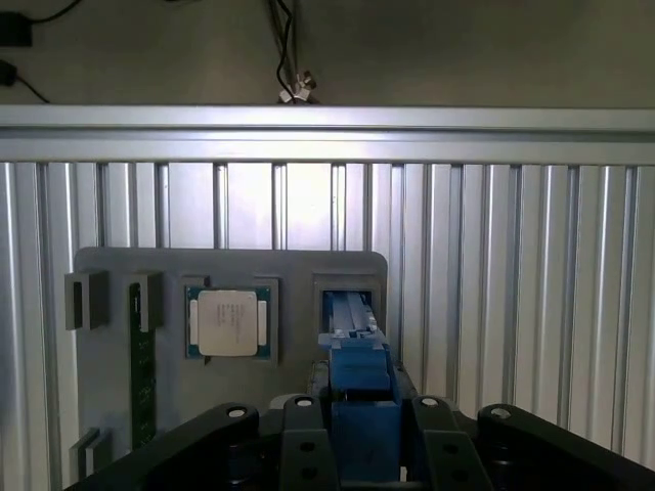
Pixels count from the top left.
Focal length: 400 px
[request] What's the length of the vector from the point at (107, 178) to the point at (214, 303), in centimeters? Roughly is fine. Spell it out.
[reply] Eleven centimetres
[request] What's the camera's distance to the point at (599, 104), in centimeters? Roughly is fine. Spell it out.
[reply] One hundred nine centimetres
[request] what's the real distance the point at (111, 258) to the point at (452, 28)
Report lengths in centimeters. Roughly is fine. Spell it out.
[reply] One hundred eleven centimetres
[request] What's the distance to the point at (632, 205) from the camera position, in centimeters? Roughly is fine. Spell it out.
[reply] Twenty-seven centimetres
[request] How far does the camera sit from the point at (452, 28), in centimeters? Roughly is fine. Spell it out.
[reply] One hundred seven centimetres
